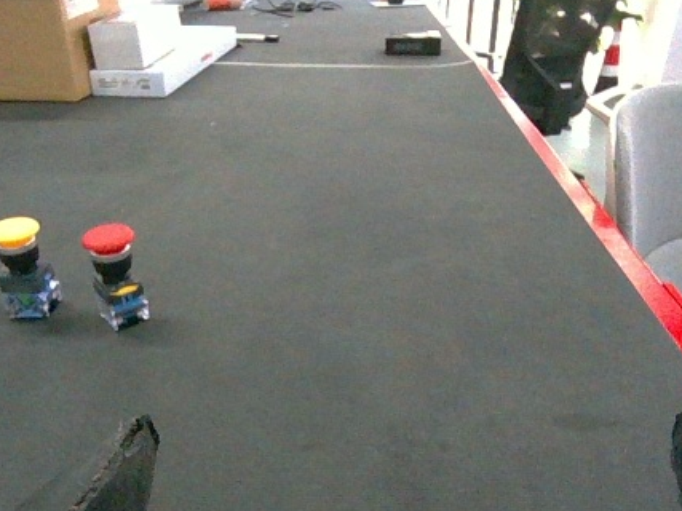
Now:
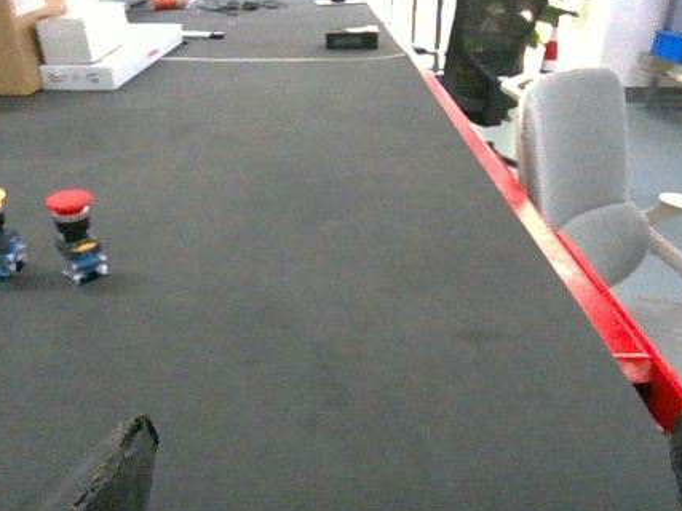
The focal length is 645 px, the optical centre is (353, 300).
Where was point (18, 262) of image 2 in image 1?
[52, 301]
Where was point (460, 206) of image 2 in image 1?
[545, 244]
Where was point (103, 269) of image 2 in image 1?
[144, 313]
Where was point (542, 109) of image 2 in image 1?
[634, 131]
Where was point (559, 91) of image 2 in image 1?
[651, 111]
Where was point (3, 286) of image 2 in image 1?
[35, 329]
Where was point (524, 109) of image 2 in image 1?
[617, 131]
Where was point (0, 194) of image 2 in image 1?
[34, 226]
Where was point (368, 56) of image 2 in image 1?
[430, 63]
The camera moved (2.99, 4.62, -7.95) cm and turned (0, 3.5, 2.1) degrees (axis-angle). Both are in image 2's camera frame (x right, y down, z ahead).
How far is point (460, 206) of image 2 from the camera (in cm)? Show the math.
Match in image 1: (545, 244)
Lens distortion: small
Corrected for the turn = (545, 244) rotated by (0, -3.5, -2.1) degrees = (501, 239)
Shift in x = 501 - 460 = 41 px
Pixels from centre = 501 - 353 = 148 px
Depth = (focal length × move right - pixels from centre × move ahead) / shift = (645 × 2.99 - 148 × (-7.95)) / 41 = (1928.55 - (-1176.6)) / 41 = 3105.15 / 41 = 75.7 cm
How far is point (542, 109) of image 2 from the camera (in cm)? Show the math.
Match in image 1: (634, 131)
Lens distortion: small
Corrected for the turn = (634, 131) rotated by (0, -3.5, -2.1) degrees = (582, 126)
Shift in x = 582 - 542 = 40 px
Pixels from centre = 582 - 353 = 229 px
Depth = (focal length × move right - pixels from centre × move ahead) / shift = (645 × 2.99 - 229 × (-7.95)) / 40 = (1928.55 - (-1820.55)) / 40 = 3749.1 / 40 = 93.7 cm
